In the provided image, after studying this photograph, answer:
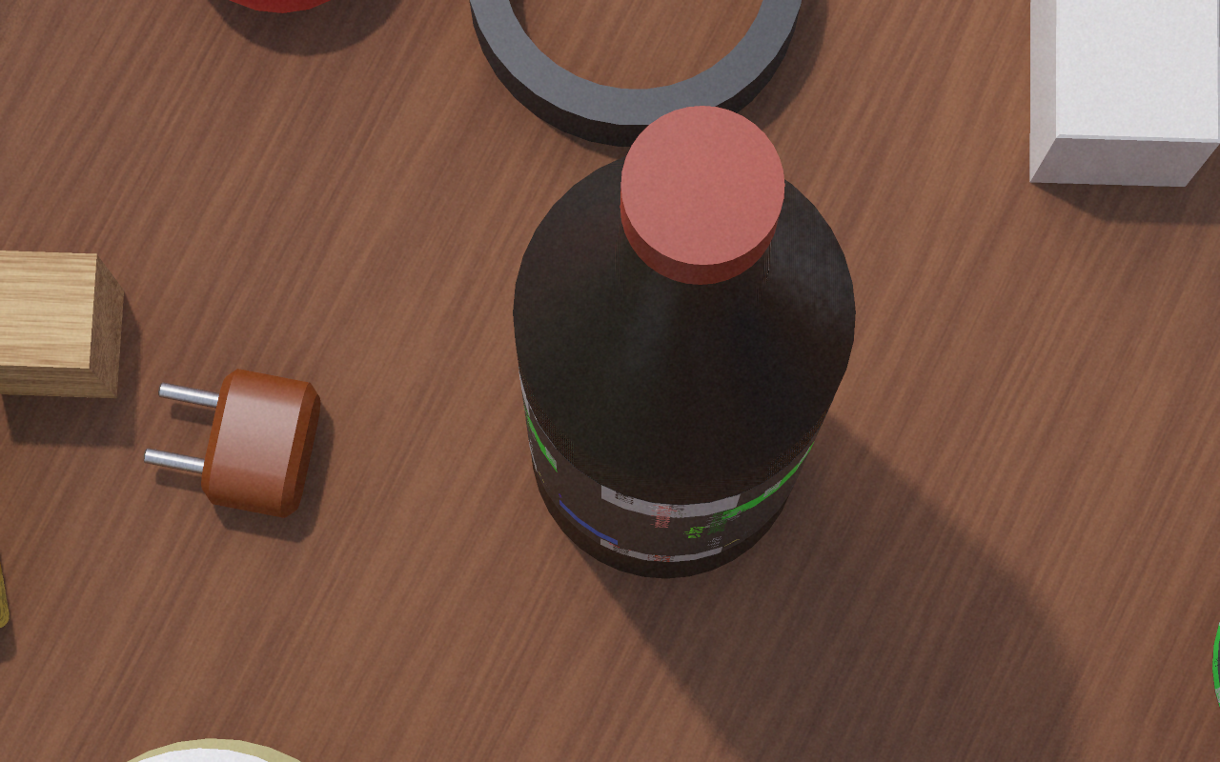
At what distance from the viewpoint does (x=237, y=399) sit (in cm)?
81.0

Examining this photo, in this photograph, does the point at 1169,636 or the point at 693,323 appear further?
the point at 1169,636

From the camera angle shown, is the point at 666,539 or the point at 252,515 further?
the point at 252,515

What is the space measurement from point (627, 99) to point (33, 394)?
18.8cm

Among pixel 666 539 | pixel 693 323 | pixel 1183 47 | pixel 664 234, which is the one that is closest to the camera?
pixel 664 234

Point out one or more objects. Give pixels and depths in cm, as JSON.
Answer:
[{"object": "bottle", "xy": [680, 346], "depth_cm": 60.1}, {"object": "block", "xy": [59, 325], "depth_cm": 79.2}]

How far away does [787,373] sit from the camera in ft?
2.052

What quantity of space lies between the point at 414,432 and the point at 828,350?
8.79 inches

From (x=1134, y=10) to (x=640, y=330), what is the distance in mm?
262

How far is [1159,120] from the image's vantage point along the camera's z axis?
800mm

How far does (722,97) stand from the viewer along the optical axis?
82.8 centimetres

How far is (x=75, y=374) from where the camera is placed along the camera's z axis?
2.627 feet

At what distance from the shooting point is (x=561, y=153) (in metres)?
0.850

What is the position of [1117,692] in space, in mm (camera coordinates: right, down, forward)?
(142, 87, 822)

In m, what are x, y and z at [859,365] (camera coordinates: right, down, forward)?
(0.071, -0.004, 0.839)

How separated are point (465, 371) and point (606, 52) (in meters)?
0.103

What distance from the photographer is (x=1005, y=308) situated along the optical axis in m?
0.842

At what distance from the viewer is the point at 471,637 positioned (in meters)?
0.824
